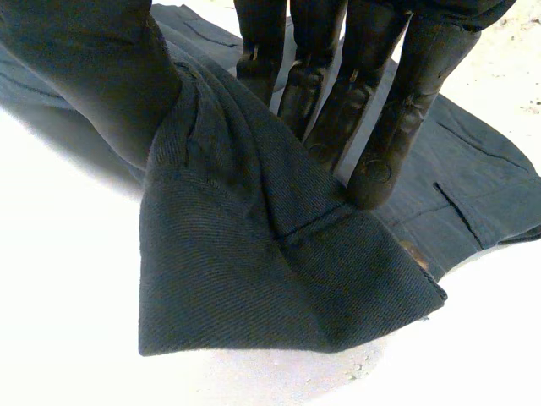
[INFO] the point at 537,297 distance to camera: 22.1 centimetres
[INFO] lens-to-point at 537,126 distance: 51.4 centimetres
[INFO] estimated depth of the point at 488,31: 52.5 centimetres
